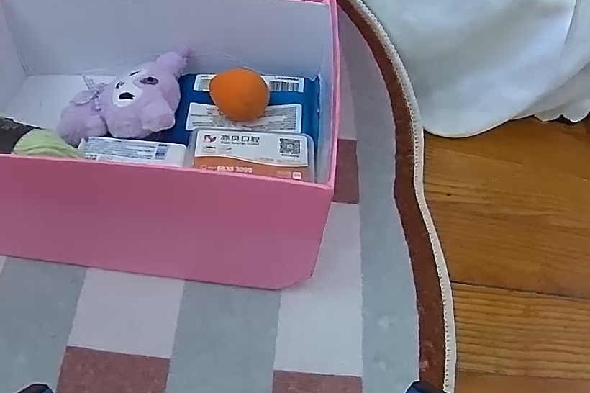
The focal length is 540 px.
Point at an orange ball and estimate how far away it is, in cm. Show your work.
Position in the image: (239, 93)
Endpoints: (211, 99), (269, 91)
Size in the image = sqrt((269 - 211)^2 + (99 - 91)^2) = 59 px
True size: about 4.5 cm
Depth = focal length * true size / size in the image = 540 * 4.5 / 59 = 41.2 cm
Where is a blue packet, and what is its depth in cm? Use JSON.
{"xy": [288, 110], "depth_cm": 40.0}
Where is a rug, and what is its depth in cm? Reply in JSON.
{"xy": [130, 344], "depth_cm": 33.1}
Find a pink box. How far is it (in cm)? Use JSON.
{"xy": [116, 214], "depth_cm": 29.8}
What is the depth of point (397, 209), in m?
0.391
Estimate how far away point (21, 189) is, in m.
0.290
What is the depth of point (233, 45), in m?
0.414
